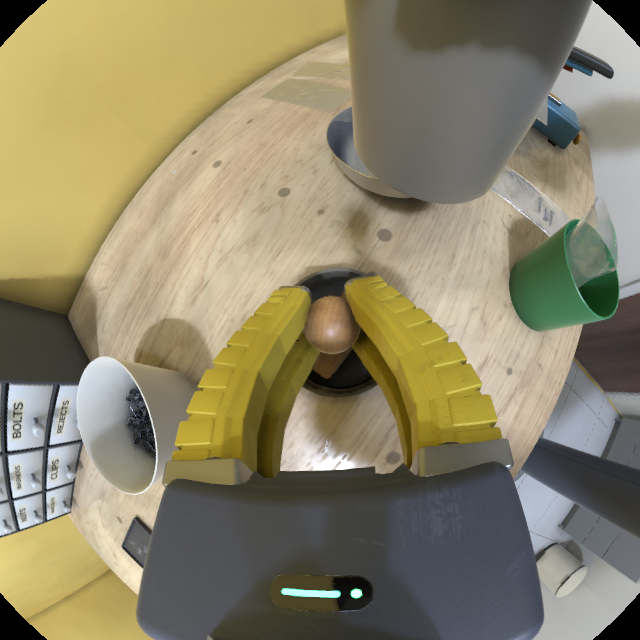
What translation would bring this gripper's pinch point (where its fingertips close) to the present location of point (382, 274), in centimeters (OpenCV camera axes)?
(4.7, -3.8, 6.7)

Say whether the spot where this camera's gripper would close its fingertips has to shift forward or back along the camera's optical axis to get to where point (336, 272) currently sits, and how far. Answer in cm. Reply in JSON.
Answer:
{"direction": "forward", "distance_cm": 4.2}

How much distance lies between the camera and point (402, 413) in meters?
0.096

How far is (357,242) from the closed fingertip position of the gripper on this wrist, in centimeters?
10.5

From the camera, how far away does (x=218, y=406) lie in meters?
0.075

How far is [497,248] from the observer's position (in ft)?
0.669

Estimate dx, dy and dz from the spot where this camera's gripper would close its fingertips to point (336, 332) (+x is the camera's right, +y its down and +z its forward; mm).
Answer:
(1, 8, -22)

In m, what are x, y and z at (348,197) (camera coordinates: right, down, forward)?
(0.028, -0.121, 0.230)

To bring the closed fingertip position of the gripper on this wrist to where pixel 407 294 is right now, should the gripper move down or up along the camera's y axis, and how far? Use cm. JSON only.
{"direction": "up", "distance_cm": 2.1}

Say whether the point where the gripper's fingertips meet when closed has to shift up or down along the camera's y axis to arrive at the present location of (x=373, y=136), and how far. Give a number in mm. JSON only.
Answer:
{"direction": "up", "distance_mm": 81}

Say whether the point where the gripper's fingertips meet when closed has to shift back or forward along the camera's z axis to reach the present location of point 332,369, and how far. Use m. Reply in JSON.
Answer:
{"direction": "forward", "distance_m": 0.033}

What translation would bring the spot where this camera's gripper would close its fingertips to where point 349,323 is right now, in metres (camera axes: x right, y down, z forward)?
(0.008, 0.003, -0.020)

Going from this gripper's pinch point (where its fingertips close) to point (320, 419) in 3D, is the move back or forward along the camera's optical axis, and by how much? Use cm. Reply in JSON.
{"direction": "forward", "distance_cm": 5.3}

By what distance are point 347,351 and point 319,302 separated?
6.1 centimetres

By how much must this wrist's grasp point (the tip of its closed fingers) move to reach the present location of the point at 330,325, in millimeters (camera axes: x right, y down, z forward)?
(-2, 4, -23)

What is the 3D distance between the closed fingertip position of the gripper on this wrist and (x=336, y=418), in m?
0.098

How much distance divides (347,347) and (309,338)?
0.067 ft

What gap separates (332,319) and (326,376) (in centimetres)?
6.9

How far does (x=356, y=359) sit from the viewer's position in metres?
0.201

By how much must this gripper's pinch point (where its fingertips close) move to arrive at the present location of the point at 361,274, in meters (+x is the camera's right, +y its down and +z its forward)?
(0.024, -0.032, 0.038)
